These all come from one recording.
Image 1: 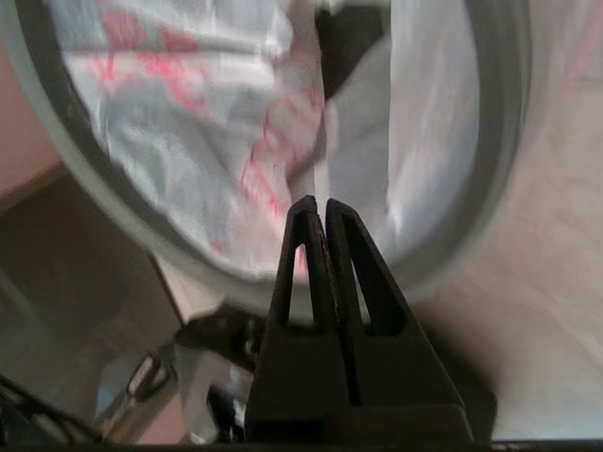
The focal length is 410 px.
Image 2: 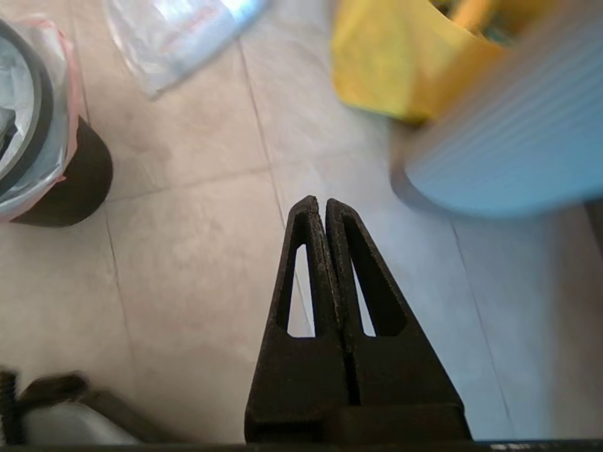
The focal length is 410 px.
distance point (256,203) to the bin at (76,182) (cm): 28.7
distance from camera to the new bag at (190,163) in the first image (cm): 25.6
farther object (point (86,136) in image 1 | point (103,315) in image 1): point (103,315) in image 1
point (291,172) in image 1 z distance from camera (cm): 26.2
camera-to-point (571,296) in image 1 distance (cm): 46.8
